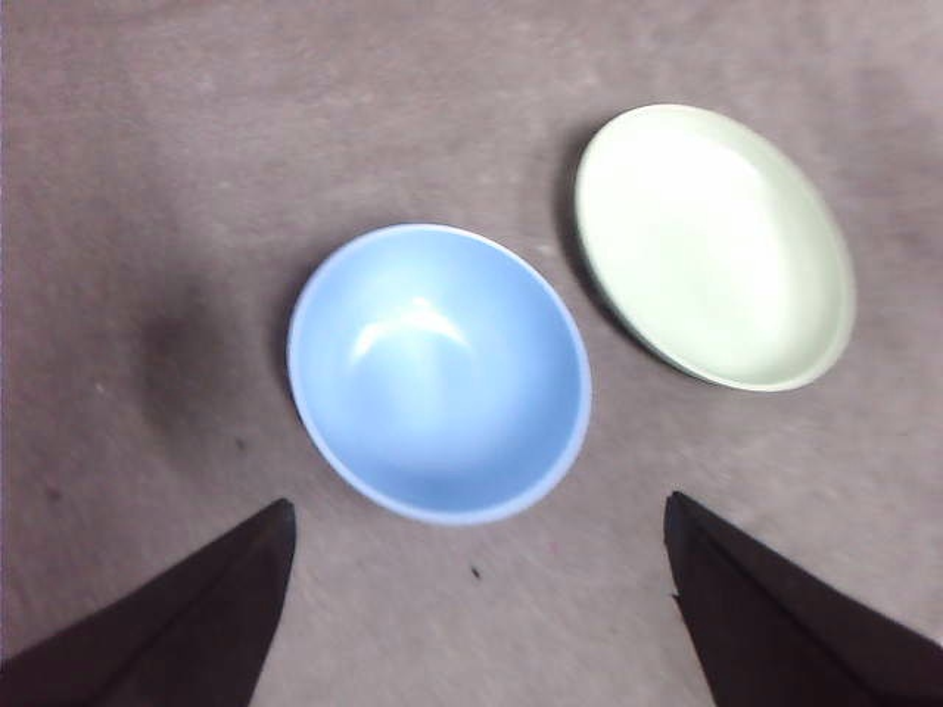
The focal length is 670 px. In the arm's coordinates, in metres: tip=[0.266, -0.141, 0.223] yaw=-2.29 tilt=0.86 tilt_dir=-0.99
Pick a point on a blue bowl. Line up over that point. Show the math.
Blue bowl: at (439, 367)
Where the gripper would land: (346, 617)
Gap right in the image ≈ 0.034 m
Gap up in the image ≈ 0.119 m
Image right, in the arm's axes = (cos(yaw), sin(yaw)) = (cos(-2.29), sin(-2.29)) = (-0.659, -0.752)
Image up, in the arm's axes = (-sin(yaw), cos(yaw)) = (0.752, -0.659)
Move = gap right * image right + gap up * image up = 0.034 * (-0.659, -0.752) + 0.119 * (0.752, -0.659) = (0.067, -0.104) m
Goal = tip + move = (0.266, -0.141) + (0.067, -0.104) = (0.333, -0.245) m
Length of the move = sqrt(0.067^2 + (-0.104)^2) = 0.124 m
Lined up before moving (within 0.02 m)? 0.124 >= 0.02, so no
